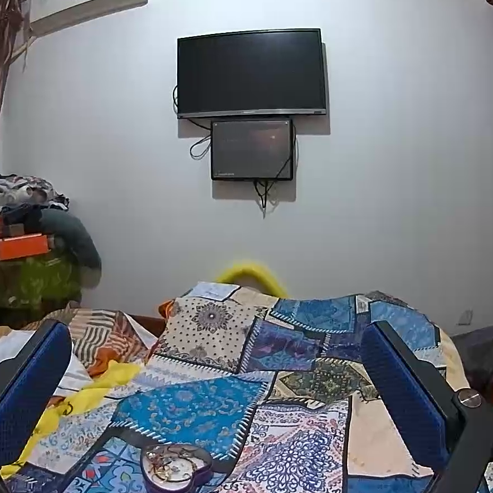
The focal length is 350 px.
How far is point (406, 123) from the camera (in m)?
1.430
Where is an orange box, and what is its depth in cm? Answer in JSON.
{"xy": [23, 246], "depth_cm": 154.0}
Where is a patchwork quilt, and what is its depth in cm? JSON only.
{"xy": [279, 467], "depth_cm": 35.3}
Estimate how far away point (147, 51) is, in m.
1.725
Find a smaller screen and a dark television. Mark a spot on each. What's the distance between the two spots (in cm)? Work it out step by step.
Smaller screen: pixel (252, 149), depth ≈ 157.9 cm
Dark television: pixel (252, 73), depth ≈ 153.2 cm
Gap across the image ≈ 37.0 cm
Depth gap = 157.9 - 153.2 = 4.7 cm
Total distance = √(gap across the image² + depth gap²) = √(37.0² + 4.7²) = 37.3 cm
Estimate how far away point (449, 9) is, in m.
1.243
